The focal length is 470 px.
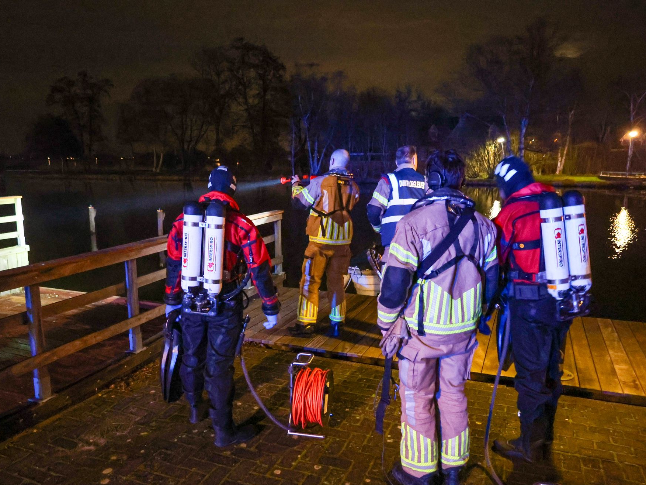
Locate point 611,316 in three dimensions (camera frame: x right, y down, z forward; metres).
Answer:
(6.56, 1.69, 10.85)

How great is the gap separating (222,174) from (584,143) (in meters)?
50.2

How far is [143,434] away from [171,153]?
201ft

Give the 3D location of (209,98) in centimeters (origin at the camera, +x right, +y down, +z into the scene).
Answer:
(-1190, -1511, 4954)

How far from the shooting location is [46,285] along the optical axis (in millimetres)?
10322

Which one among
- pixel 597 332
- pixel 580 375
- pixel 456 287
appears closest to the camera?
pixel 456 287

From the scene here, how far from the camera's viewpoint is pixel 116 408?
3.96m

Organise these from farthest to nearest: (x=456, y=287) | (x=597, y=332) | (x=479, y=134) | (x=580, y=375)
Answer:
(x=479, y=134) > (x=597, y=332) > (x=580, y=375) > (x=456, y=287)

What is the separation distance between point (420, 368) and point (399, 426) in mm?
1192

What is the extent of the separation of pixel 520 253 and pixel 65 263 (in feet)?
11.6

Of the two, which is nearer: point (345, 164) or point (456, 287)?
point (456, 287)

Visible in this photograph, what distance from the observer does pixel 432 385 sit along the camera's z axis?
2914 millimetres

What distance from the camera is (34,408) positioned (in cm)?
367

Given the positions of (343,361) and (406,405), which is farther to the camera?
(343,361)

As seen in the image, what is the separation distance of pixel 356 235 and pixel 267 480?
18130mm

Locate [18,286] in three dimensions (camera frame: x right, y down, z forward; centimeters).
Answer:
(-232, 33, 354)

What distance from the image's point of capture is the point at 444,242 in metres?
2.72

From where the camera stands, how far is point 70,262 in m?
3.90

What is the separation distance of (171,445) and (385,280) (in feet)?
6.75

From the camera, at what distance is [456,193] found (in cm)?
277

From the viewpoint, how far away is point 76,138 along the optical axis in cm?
6226

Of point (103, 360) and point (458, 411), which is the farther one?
point (103, 360)

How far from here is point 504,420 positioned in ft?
12.7
